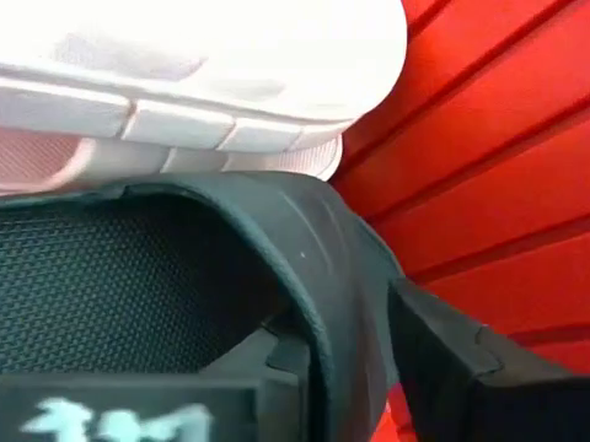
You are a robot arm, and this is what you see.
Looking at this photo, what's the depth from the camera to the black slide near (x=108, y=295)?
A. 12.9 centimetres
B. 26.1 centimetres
A
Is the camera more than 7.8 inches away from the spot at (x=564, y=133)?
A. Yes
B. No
B
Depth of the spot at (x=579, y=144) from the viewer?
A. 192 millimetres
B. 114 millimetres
B
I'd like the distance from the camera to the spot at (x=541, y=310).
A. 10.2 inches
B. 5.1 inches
B
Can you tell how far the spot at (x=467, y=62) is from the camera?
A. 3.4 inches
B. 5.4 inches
B
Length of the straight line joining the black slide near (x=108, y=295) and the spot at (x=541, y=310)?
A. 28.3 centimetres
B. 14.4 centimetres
B
